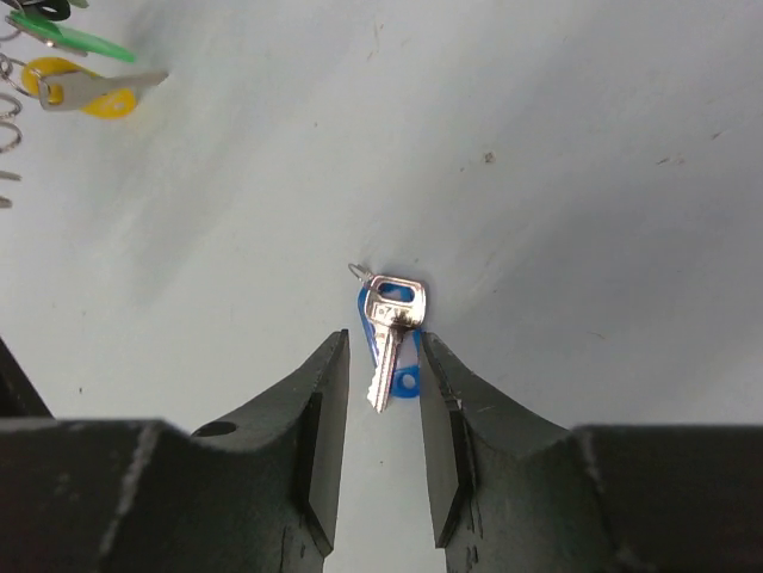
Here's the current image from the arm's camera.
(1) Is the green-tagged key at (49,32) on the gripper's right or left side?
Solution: left
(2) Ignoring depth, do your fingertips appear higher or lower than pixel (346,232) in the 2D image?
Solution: lower
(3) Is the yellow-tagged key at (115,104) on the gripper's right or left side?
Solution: left
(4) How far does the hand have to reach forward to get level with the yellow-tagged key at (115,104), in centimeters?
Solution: 13.5 centimeters
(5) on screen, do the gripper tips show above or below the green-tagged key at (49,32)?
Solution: below
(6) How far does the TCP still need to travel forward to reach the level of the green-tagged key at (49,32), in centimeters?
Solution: 14.4 centimeters
